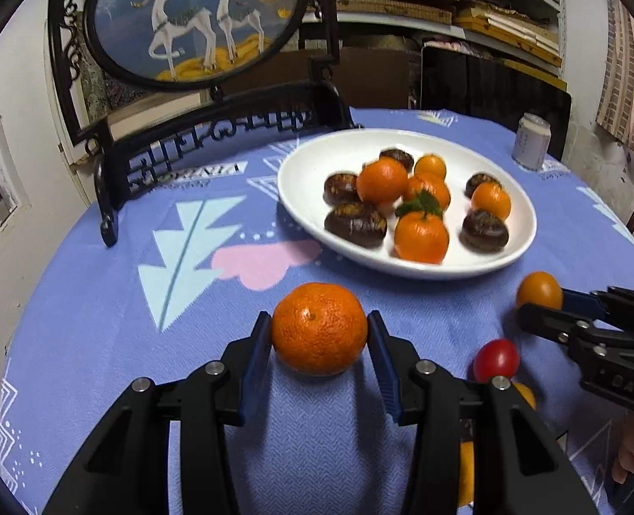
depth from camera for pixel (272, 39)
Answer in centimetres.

26.0 centimetres

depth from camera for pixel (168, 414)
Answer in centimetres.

6.2 centimetres

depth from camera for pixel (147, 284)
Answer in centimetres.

18.8 centimetres

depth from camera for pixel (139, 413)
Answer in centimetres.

5.2 centimetres

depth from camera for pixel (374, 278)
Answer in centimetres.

18.5 centimetres

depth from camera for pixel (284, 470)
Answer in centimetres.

10.0 centimetres

